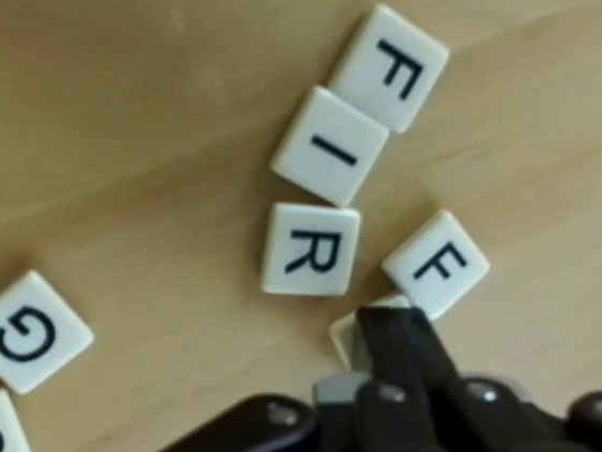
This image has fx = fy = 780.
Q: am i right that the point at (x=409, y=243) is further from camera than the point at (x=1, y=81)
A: yes
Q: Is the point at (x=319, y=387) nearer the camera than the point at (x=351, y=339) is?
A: yes
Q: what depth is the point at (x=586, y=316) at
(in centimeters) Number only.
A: 19.6
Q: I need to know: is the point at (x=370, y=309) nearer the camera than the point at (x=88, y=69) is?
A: no
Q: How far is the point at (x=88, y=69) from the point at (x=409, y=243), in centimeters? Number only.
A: 7.7
